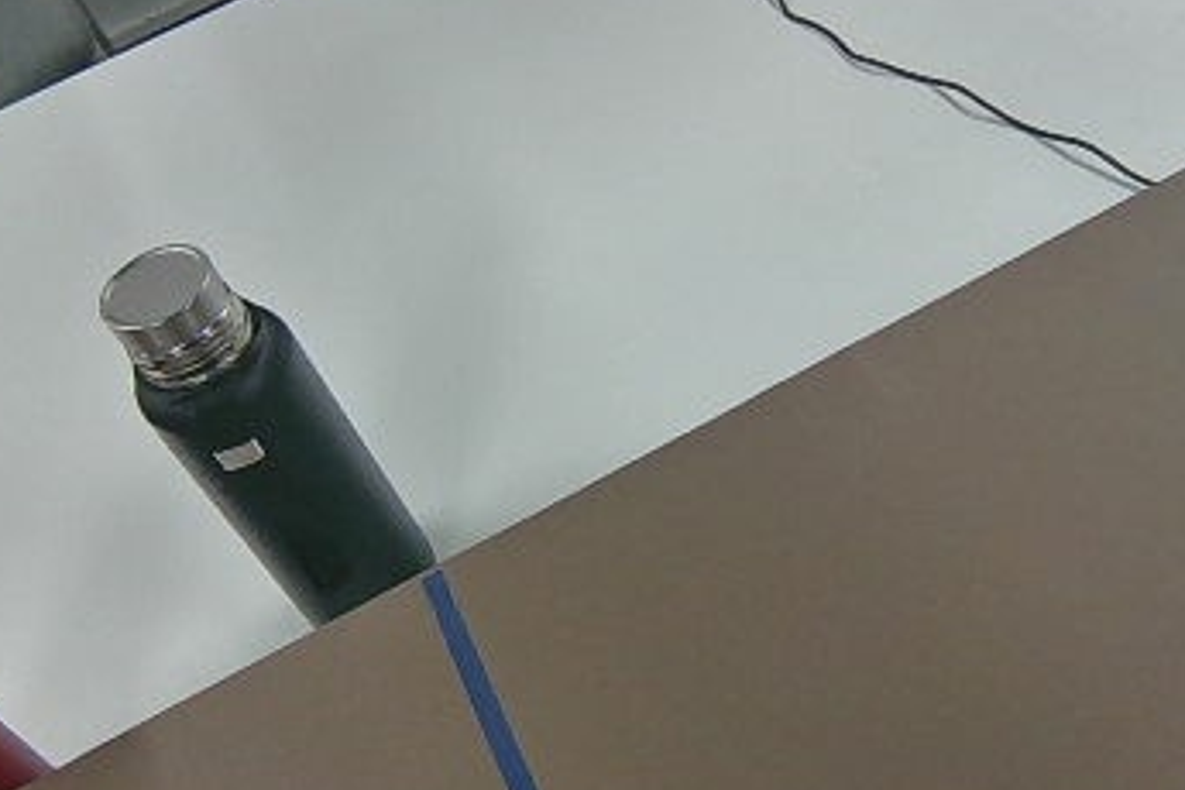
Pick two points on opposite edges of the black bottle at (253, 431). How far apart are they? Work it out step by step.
Physical size ≈ 6.7 cm
Edges: (193, 475), (325, 381)
Size in pixels = √((325 − 193)² + (475 − 381)²) = 162 px
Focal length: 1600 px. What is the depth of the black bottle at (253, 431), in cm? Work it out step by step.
Depth = focal length × physical size ÷ size in pixels = 1600 × 6.7 ÷ 162 = 66.2 cm
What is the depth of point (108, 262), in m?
1.043
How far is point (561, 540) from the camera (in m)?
0.683
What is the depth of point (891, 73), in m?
1.002
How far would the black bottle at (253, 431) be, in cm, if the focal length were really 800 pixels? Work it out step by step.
Depth = focal length × physical size ÷ size in pixels = 800 × 6.7 ÷ 162 = 33.1 cm
